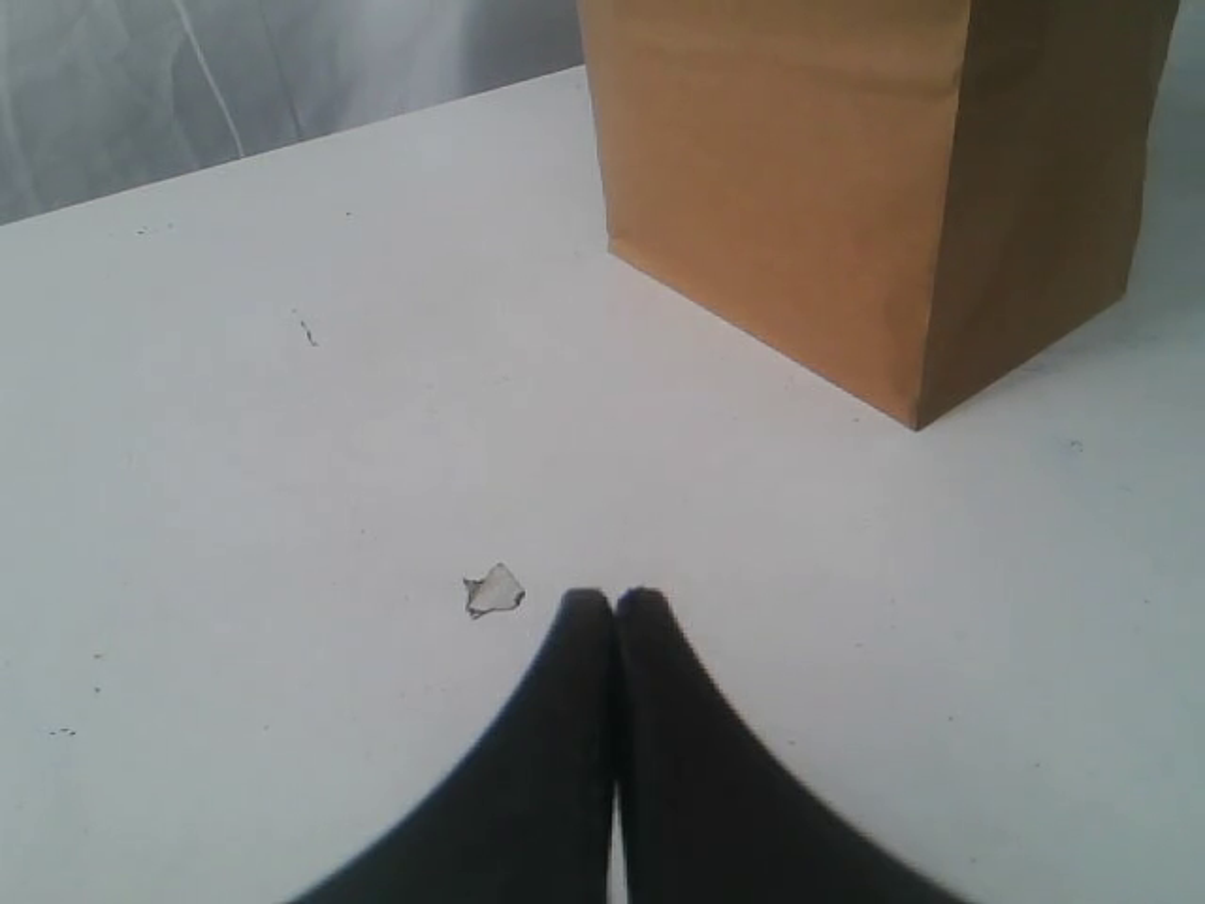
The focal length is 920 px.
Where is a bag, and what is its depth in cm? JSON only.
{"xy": [848, 172], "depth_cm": 32.5}
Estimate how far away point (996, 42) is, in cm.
26.8
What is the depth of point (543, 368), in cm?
42.8
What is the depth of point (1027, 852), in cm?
23.2
